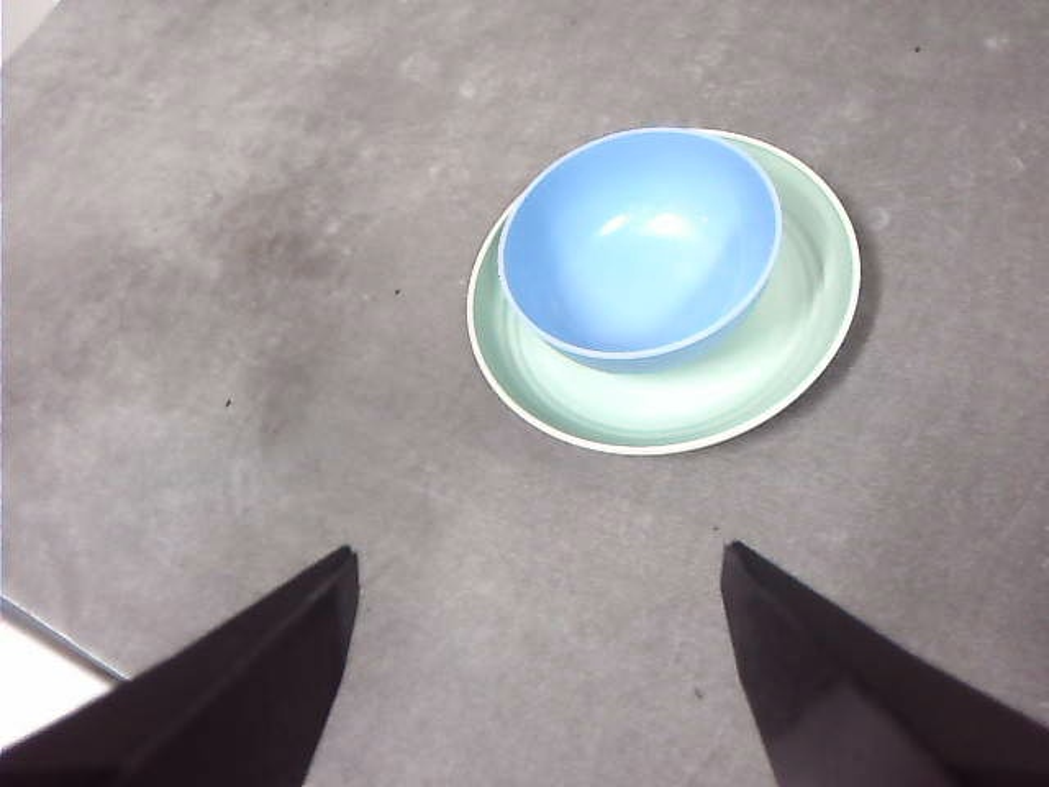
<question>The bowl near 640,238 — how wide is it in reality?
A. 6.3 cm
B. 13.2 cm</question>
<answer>B</answer>
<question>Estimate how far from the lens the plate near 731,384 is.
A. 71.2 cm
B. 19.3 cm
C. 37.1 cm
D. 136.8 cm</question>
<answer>C</answer>
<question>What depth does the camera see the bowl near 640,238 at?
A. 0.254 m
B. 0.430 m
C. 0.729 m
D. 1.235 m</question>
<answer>B</answer>
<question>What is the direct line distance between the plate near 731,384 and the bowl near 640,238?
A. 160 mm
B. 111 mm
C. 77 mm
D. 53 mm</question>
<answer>B</answer>
